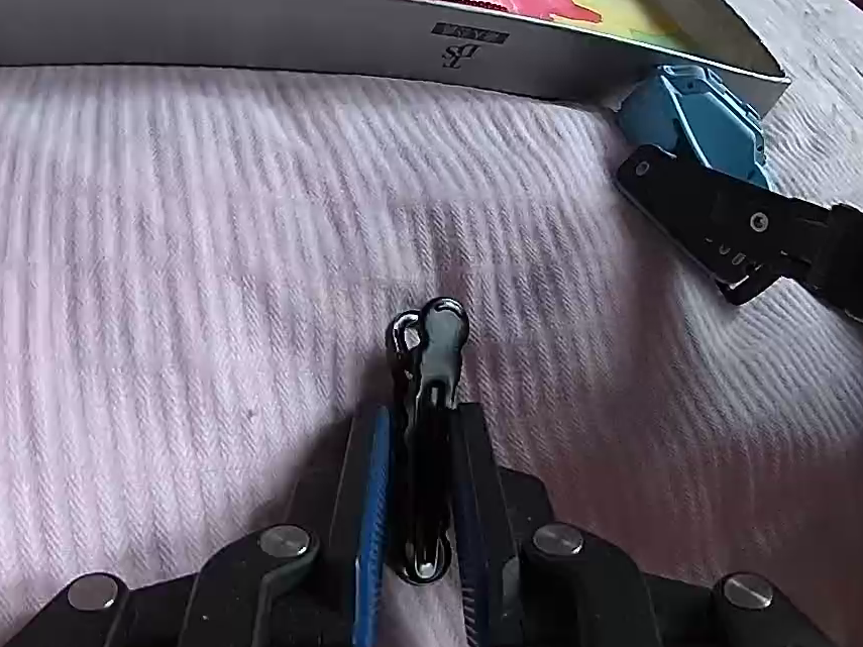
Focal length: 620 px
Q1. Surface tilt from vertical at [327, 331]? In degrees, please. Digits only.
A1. 90

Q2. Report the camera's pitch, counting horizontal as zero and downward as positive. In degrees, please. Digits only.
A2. 50

